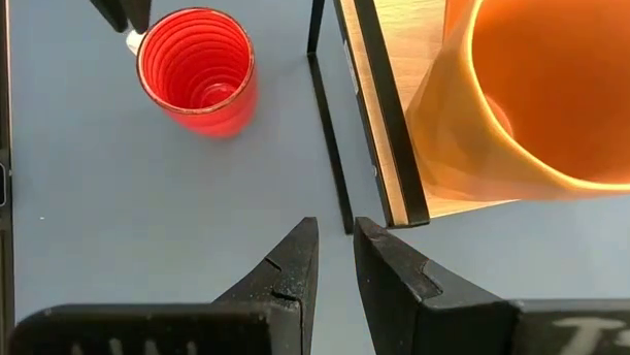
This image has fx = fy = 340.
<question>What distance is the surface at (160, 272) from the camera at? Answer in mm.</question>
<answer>319</answer>
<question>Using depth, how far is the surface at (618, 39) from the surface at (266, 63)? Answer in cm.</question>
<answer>29.8</answer>
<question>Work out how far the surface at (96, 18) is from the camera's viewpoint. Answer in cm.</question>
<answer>36.5</answer>
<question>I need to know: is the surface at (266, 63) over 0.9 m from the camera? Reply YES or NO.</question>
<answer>NO.</answer>
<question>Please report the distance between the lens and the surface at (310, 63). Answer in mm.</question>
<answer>365</answer>
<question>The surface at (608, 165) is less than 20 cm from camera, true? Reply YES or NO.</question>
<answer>YES.</answer>
